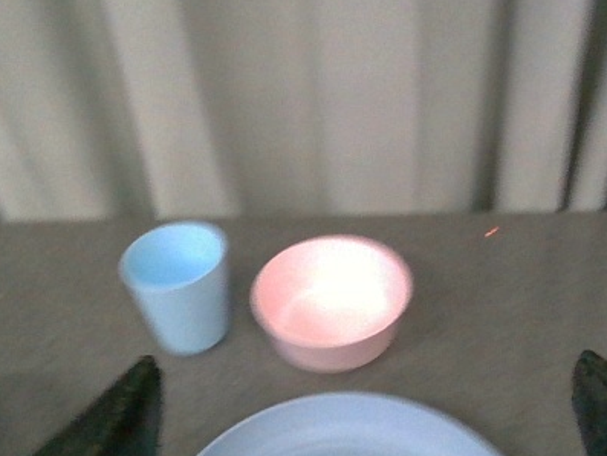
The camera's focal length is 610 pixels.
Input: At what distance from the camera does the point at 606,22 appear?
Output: 51.6 cm
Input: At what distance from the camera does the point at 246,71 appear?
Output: 56.5 cm
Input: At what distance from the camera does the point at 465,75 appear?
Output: 55.2 cm
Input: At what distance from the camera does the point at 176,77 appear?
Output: 55.2 cm
